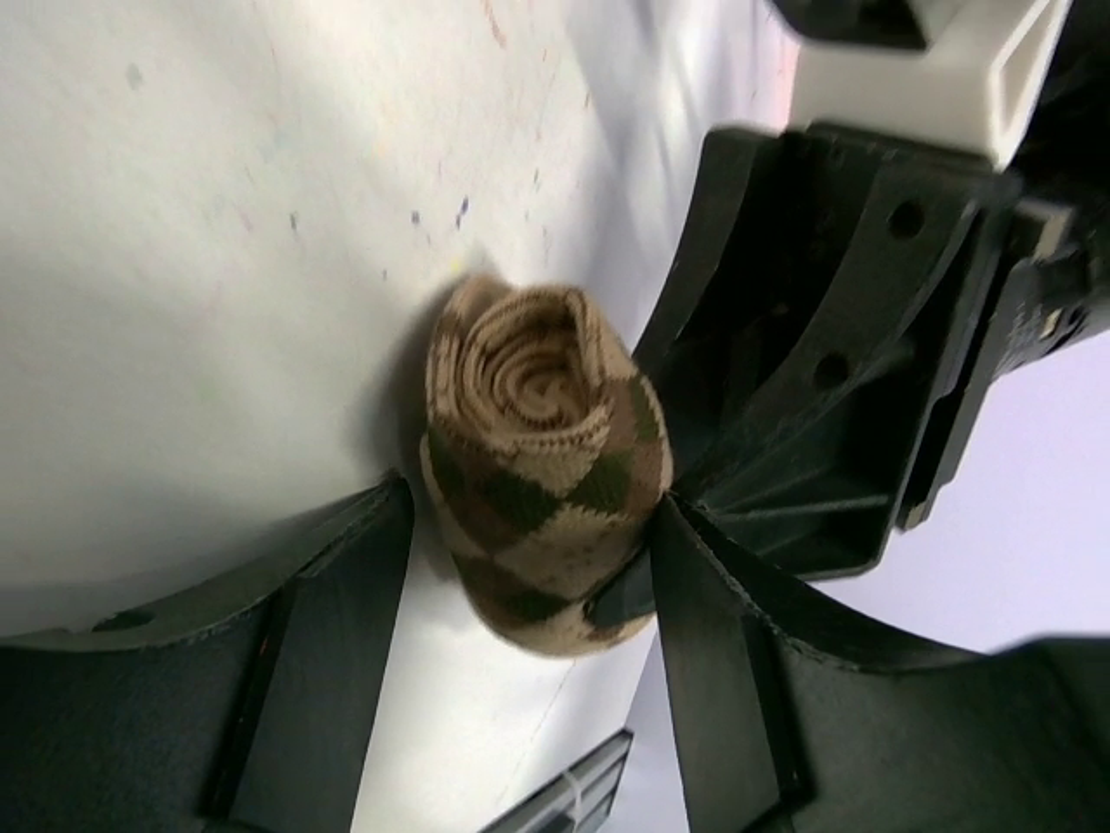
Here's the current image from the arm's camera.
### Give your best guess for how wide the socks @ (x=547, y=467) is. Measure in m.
Approximately 0.053 m.

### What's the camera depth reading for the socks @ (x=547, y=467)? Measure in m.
I'd estimate 0.126 m.

